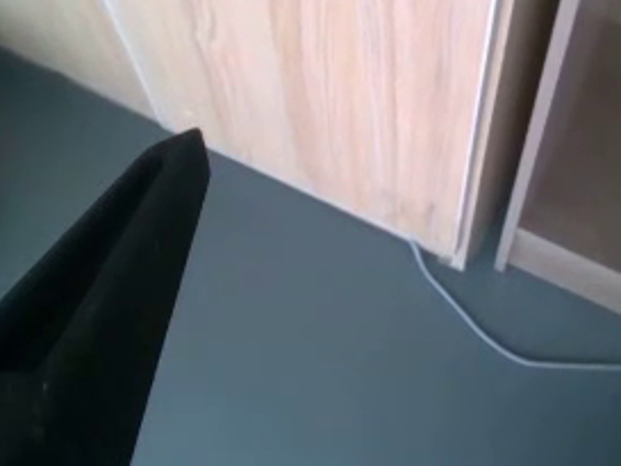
In this image, the depth of pixel column 340, row 114 is roughly 31.1 inches.
Going straight from pixel column 10, row 228 to pixel column 244, row 410 covers 18.9 inches.
Of pixel column 155, row 435 and pixel column 303, row 28, nearest the camera position is pixel column 303, row 28.
Subtracting the depth of pixel column 244, row 410 from that of pixel column 10, row 228 gives 8.0 inches.
Along the camera's viewing axis, pixel column 260, row 251 is 43.4 inches out.
The estimated depth of pixel column 258, row 362 from the camera is 40.4 inches.
